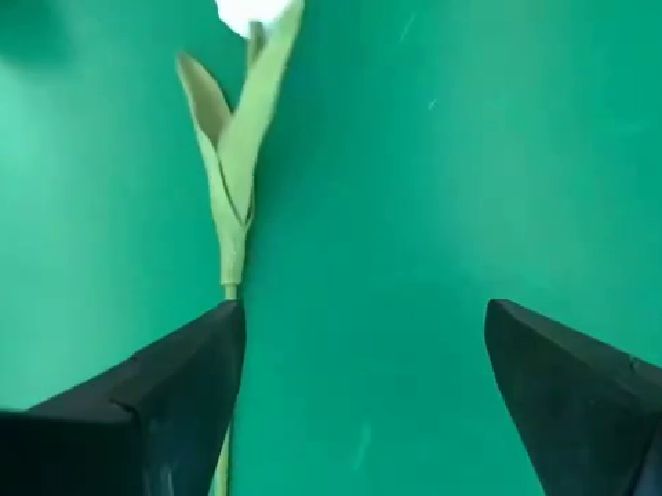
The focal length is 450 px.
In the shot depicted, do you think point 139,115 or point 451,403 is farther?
point 139,115

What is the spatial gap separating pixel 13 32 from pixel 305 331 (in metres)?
0.20

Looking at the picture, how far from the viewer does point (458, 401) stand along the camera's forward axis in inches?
6.06

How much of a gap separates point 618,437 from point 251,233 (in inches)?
5.29

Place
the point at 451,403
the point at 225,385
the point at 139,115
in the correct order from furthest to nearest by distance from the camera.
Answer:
the point at 139,115, the point at 451,403, the point at 225,385

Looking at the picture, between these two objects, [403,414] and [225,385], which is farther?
[403,414]

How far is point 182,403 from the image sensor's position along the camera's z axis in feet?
0.23

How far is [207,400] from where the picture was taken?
82 millimetres

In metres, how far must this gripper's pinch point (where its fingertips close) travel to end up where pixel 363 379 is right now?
0.06

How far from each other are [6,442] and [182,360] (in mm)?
36

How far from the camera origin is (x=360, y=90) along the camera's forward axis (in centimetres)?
17.5

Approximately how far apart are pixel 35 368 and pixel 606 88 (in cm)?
24.7

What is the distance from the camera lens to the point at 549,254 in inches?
6.08

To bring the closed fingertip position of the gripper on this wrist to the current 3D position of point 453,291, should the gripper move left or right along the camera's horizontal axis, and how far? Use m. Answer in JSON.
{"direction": "right", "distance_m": 0.033}

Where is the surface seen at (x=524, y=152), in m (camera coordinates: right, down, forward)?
(0.069, -0.034, 0.160)

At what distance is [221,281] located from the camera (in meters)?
0.17

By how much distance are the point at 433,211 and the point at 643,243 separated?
0.226 ft

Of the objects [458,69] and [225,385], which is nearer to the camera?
[225,385]

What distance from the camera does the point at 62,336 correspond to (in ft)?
0.61

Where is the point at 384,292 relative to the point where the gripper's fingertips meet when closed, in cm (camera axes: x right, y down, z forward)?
(1.0, -0.2, 5.4)

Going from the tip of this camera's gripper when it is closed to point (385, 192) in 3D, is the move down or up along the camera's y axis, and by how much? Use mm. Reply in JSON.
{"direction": "up", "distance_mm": 39}

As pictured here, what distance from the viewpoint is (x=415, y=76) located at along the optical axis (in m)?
0.17

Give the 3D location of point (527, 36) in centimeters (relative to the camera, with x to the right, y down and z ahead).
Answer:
(7.2, -7.8, 16.5)

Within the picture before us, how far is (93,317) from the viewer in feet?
0.60

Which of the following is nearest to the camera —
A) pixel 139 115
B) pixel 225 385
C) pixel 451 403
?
pixel 225 385

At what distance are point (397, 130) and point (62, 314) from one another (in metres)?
0.16

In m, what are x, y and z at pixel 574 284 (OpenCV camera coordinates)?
(0.082, 0.012, 0.152)
